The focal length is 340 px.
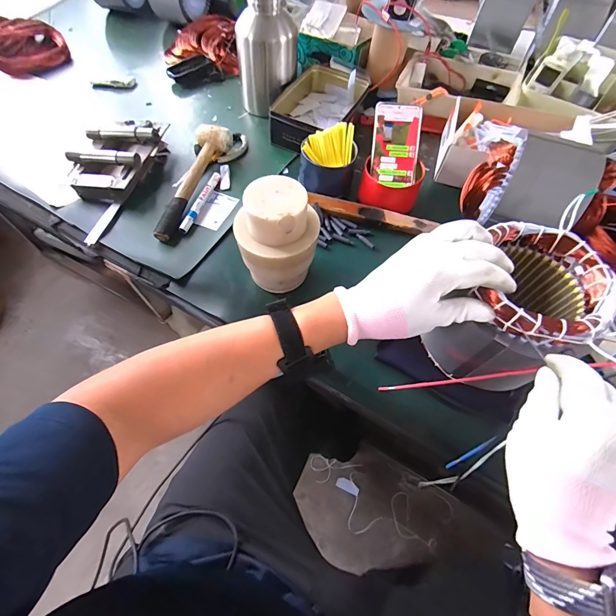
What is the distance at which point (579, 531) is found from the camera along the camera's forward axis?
0.243m

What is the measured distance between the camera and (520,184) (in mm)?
478

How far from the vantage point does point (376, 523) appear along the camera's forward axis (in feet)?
3.350

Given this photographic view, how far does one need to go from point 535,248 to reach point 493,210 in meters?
0.145

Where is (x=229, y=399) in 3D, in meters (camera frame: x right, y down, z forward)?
(-0.076, 0.087, 0.322)

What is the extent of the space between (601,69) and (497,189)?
0.466 metres

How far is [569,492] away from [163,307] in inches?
45.12

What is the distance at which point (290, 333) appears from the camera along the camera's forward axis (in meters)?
0.317

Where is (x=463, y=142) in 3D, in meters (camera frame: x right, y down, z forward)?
(0.307, -0.330, 0.669)

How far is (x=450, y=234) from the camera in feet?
1.098

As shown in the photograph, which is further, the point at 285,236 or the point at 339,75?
the point at 339,75

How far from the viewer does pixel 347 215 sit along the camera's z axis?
584 mm

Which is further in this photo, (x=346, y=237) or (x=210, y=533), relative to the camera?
(x=346, y=237)

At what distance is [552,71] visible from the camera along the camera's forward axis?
66.9cm

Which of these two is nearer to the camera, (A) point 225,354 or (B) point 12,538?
(B) point 12,538

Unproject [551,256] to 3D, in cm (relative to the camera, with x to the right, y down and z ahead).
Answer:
(26.9, -5.8, 38.2)

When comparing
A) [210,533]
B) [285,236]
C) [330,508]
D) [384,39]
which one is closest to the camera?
[285,236]

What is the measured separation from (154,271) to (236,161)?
29.5 centimetres

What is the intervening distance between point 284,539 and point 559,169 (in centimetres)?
65.5

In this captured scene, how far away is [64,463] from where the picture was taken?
228 mm

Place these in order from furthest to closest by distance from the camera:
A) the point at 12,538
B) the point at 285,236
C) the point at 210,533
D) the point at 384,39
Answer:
the point at 384,39 > the point at 210,533 > the point at 285,236 > the point at 12,538

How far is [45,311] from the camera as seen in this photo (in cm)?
124.9

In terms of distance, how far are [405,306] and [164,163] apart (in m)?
0.595
